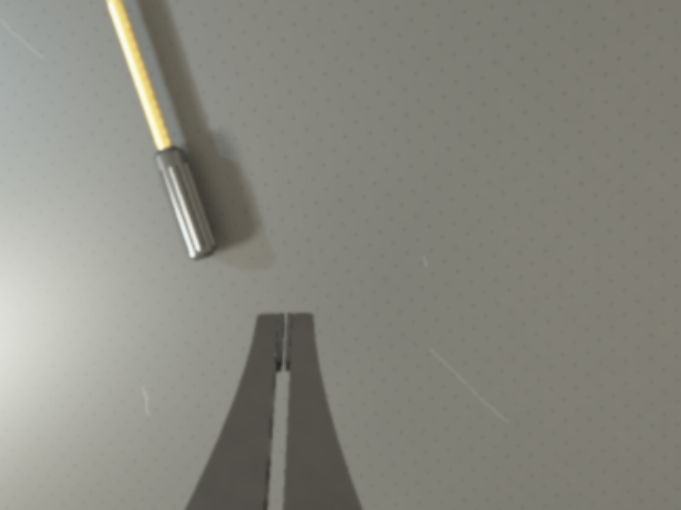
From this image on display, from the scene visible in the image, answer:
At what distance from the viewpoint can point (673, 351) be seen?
0.841 ft

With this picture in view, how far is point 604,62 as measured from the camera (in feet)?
0.772

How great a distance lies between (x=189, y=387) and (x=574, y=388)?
0.673 ft

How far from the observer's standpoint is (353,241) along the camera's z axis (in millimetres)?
253

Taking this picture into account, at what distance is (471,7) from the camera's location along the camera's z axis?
0.233 meters

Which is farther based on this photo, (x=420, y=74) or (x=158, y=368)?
(x=158, y=368)

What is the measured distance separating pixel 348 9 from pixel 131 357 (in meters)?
0.213

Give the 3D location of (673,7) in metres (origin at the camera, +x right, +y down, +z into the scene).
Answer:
(0.149, -0.111, 0.231)

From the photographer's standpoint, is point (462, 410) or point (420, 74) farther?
point (462, 410)

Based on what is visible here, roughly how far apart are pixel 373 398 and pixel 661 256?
15.9 cm

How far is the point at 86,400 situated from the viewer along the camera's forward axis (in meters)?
0.273

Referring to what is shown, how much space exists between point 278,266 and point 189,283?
49 mm

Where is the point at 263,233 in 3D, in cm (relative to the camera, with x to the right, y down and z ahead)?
(-4.0, -1.1, 25.4)

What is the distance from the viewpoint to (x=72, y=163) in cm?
25.1

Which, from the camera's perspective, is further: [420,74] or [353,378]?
[353,378]

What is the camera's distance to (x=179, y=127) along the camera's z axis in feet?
0.809

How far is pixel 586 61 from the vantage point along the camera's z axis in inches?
9.27
